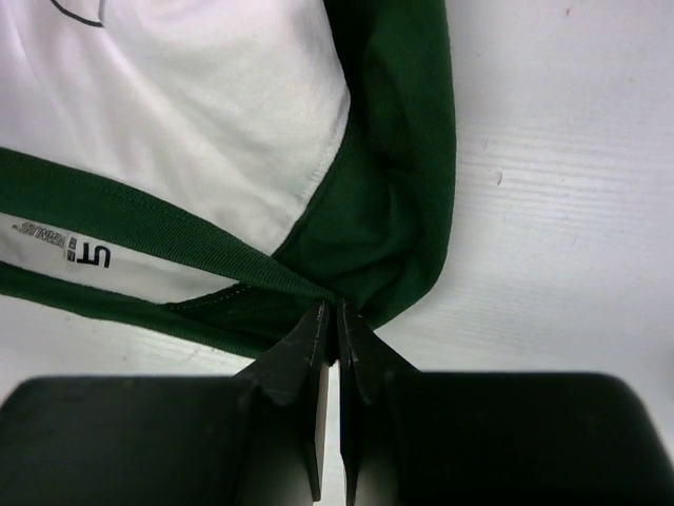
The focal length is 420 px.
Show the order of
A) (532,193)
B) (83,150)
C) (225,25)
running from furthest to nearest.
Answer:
(83,150)
(532,193)
(225,25)

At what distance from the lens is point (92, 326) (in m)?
0.217

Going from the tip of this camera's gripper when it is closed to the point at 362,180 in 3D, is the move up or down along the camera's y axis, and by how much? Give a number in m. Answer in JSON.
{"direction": "up", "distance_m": 0.050}

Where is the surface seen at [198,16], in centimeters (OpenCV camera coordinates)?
(-5.2, -9.0, 15.8)

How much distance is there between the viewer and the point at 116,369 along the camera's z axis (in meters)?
0.218

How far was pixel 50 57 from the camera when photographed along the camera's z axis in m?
0.192

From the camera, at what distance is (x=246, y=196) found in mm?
189

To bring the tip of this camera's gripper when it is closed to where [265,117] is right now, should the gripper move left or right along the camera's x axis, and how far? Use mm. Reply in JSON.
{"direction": "left", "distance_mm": 28}

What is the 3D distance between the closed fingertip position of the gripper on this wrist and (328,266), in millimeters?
38

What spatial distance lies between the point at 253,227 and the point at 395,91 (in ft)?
0.278

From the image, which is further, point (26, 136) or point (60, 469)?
point (26, 136)

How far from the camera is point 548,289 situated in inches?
7.21

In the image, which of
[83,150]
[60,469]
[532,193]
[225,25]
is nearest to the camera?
[60,469]

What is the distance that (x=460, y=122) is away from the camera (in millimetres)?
178

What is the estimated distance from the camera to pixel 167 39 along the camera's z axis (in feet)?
0.538

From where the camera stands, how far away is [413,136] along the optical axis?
0.540ft

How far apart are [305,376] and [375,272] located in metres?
0.104

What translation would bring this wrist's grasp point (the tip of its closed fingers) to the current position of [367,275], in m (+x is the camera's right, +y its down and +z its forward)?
(0.015, -0.010, 0.033)

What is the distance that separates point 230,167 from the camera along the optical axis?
0.187m

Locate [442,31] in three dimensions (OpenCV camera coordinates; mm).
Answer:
(41, -82, 154)

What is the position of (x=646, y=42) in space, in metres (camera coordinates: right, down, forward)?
(0.125, -0.083, 0.164)

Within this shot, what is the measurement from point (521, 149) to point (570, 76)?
0.034 metres

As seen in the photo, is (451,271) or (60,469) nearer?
(60,469)

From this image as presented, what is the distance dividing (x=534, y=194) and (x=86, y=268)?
216mm

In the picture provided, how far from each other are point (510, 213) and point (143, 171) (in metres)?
0.170

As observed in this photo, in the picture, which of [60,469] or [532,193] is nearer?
[60,469]
